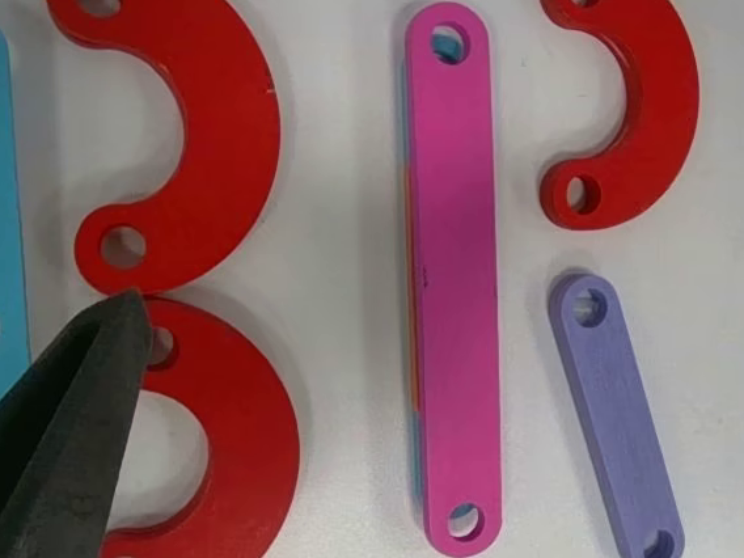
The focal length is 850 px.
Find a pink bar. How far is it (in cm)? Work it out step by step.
Pixel: (451, 92)
Edge pixels: (445, 3), (464, 555)
Span in pixels = sqrt((464 - 445)^2 + (555 - 3)^2) = 552 px
True span ≈ 13.2 cm
Depth = focal length * true span / span in pixels = 850 * 13.2 / 552 = 20.3 cm
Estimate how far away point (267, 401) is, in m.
0.190
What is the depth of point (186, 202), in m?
0.179
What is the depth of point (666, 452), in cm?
23.9
